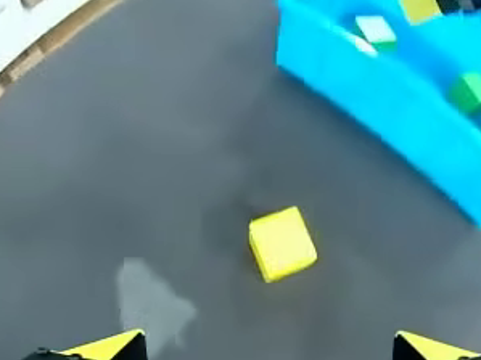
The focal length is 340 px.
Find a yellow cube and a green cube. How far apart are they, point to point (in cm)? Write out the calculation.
Yellow cube: at (279, 237), depth ≈ 19.1 cm
Green cube: at (468, 94), depth ≈ 24.1 cm
Difference in the image plane ≈ 20.2 cm
Depth difference = 24.1 − 19.1 = 5.0 cm
Distance = √(difference in the image plane² + depth difference²) = √(20.2² + 5.0²) = 20.8 cm
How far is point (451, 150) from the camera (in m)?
0.20
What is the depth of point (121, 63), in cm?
25.8
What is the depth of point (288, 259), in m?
0.19
